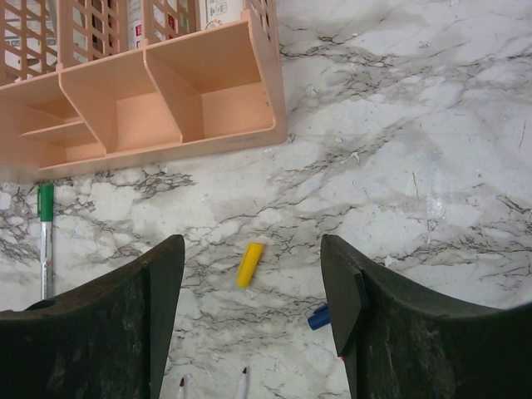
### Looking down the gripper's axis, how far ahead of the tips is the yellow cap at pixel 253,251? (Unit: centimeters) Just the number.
6.7

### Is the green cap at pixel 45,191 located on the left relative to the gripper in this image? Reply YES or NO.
YES

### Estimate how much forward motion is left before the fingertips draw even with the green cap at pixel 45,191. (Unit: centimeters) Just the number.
15.9

